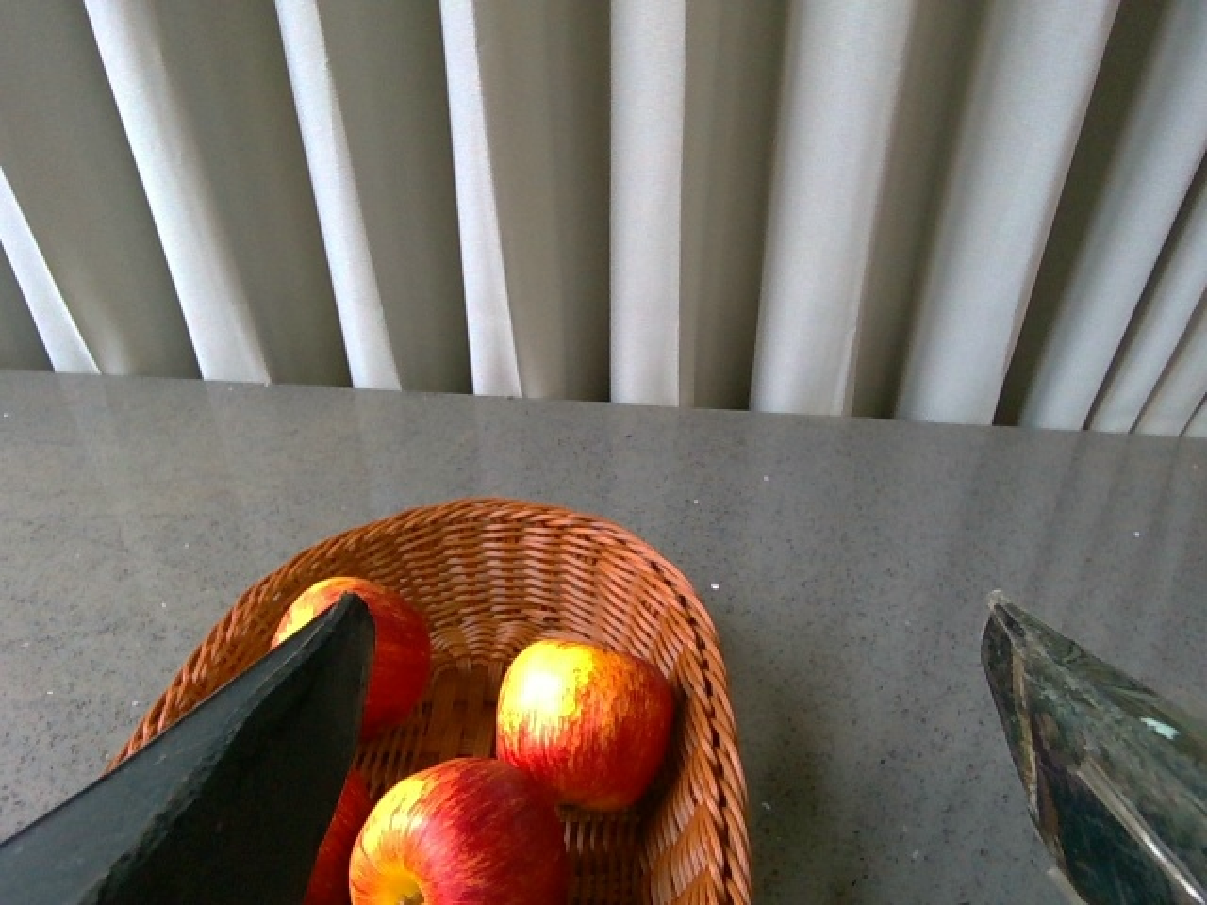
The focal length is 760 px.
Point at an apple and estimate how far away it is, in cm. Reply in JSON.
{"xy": [466, 834], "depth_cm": 23.9}
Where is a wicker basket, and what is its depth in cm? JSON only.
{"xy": [504, 574], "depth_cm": 43.1}
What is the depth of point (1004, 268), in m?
0.586
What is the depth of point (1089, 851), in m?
0.079
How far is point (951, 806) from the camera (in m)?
0.347
